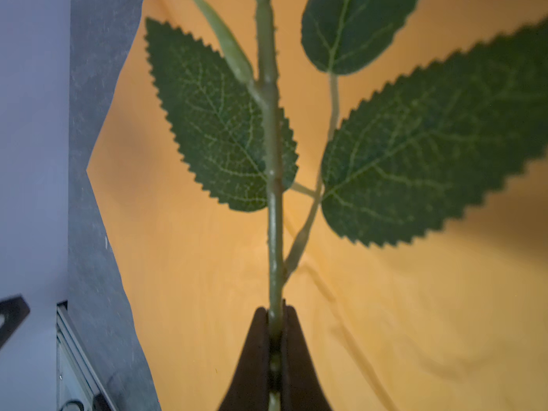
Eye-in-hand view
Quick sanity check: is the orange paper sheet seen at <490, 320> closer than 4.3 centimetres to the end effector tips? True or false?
False
